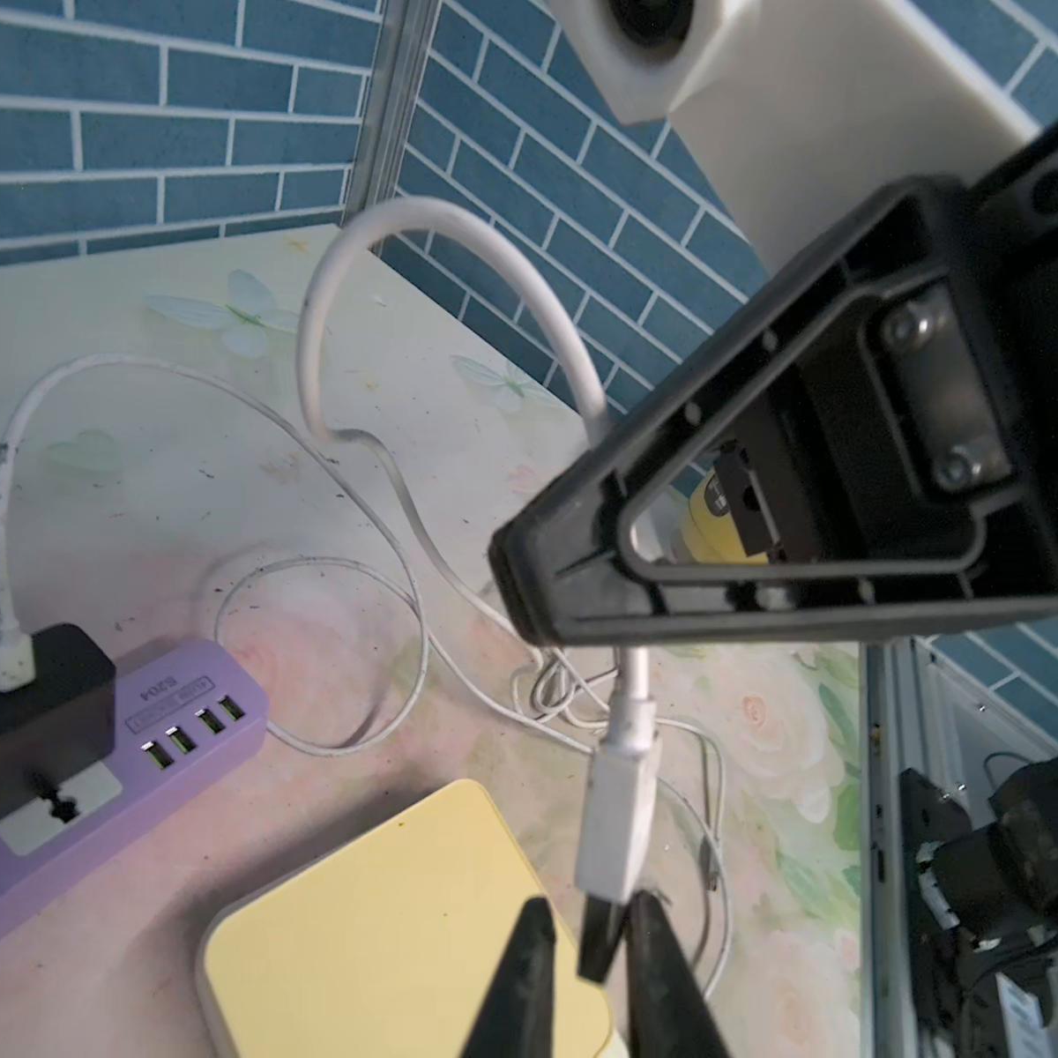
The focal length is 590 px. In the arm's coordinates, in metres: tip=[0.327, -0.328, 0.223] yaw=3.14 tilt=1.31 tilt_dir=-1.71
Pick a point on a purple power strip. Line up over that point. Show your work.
Purple power strip: pixel (4, 887)
Spot straight below the gripper: (583, 905)
Offset right in the picture ~ -0.122 m
Offset up in the picture ~ 0.038 m
Picture right, in the arm's axes = (cos(yaw), sin(yaw)) = (cos(3.14), sin(3.14)) = (-1.000, 0.002)
Picture up, in the arm's axes = (-sin(yaw), cos(yaw)) = (-0.002, -1.000)
Move = offset right * picture right + offset up * picture up = -0.122 * (-1.000, 0.002) + 0.038 * (-0.002, -1.000) = (0.122, -0.038) m
Target = tip + move = (0.327, -0.328) + (0.122, -0.038) = (0.449, -0.366) m
Distance to move = sqrt(0.122**2 + (-0.038)**2) = 0.128 m
Lined up to begin with (within 0.02 m)? 0.128 >= 0.02, so no
